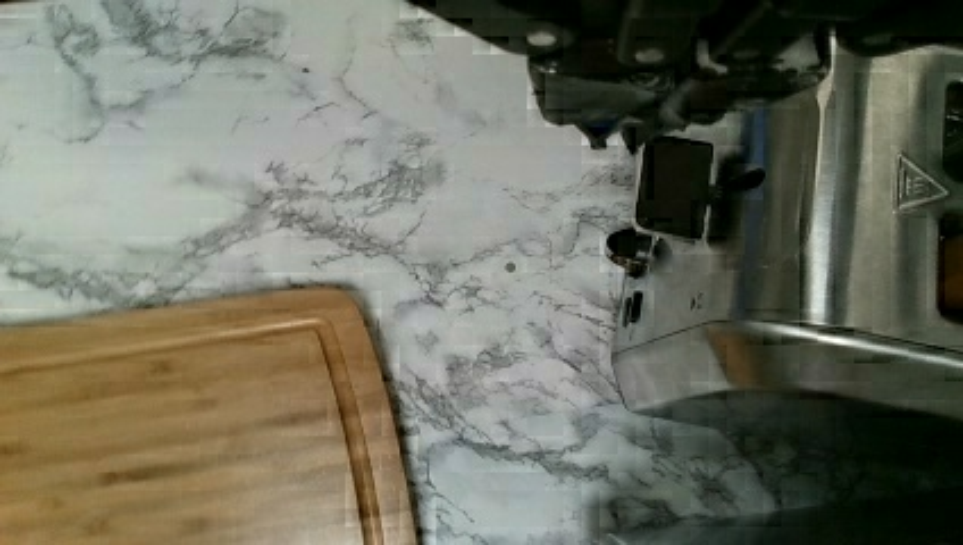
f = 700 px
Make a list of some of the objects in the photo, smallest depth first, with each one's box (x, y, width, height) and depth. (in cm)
1. silver toaster: [609, 48, 354, 370]; 23.1 cm
2. wooden cutting board: [0, 288, 416, 257]; 36.6 cm

